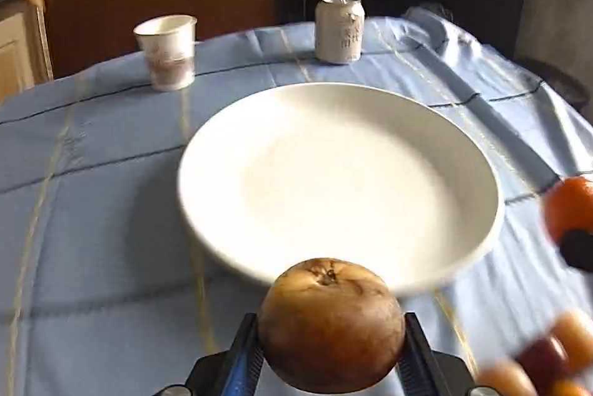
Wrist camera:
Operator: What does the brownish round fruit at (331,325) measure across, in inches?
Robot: 1.6 inches
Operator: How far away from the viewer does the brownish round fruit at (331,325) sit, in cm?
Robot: 9.7 centimetres
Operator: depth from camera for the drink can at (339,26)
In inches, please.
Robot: 17.9 inches
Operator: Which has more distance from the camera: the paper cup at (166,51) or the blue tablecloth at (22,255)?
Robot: the paper cup
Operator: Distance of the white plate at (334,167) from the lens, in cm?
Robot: 34.1 centimetres
